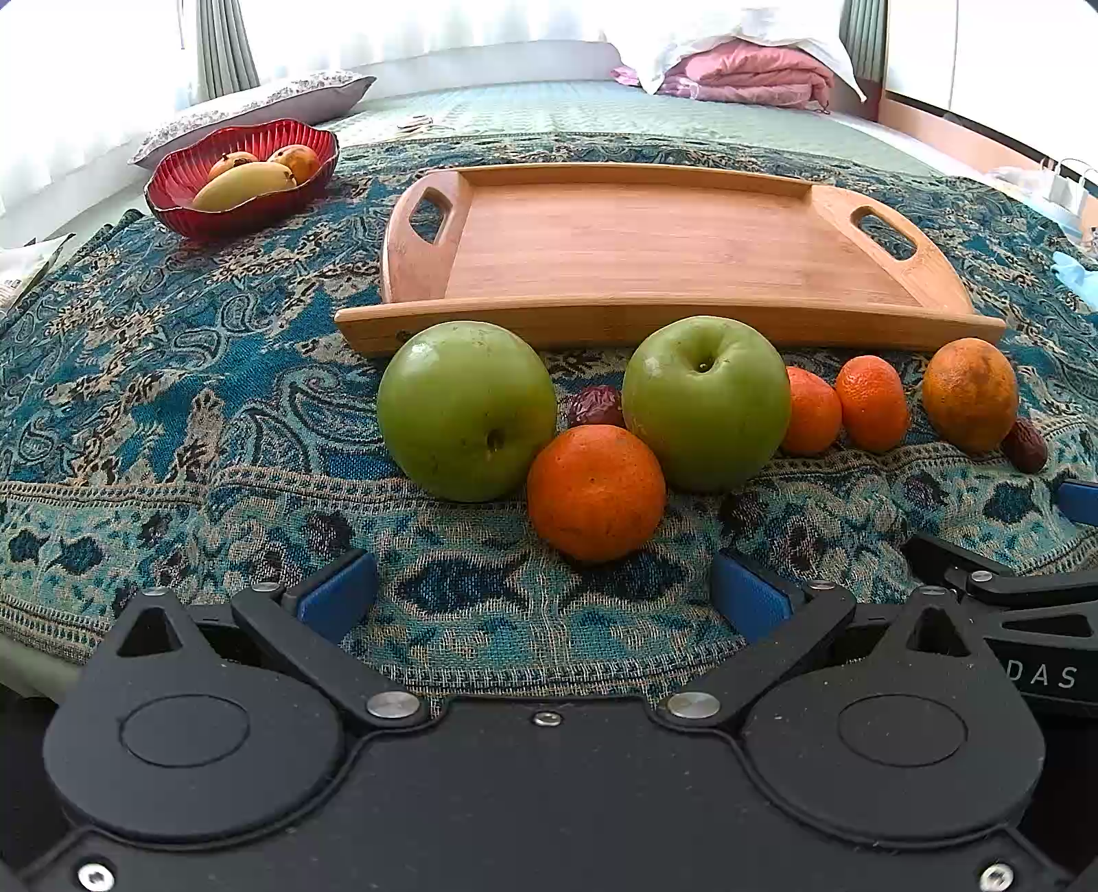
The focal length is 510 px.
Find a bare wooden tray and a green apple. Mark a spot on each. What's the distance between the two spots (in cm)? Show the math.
Bare wooden tray: pixel (566, 255), depth: about 29.1 cm
Green apple: pixel (707, 385), depth: about 14.3 cm
Offset across the image: about 9.7 cm
Depth offset = 29.1 - 14.3 = 14.8 cm
Distance = sqrt(offset across the image^2 + depth offset^2) = sqrt(9.7^2 + 14.8^2) = 17.7 cm
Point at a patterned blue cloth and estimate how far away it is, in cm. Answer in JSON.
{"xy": [189, 431], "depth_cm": 19.6}
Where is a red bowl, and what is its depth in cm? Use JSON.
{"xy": [180, 171], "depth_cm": 40.0}
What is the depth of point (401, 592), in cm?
14.2
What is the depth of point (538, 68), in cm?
138.1
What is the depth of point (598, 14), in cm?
123.2
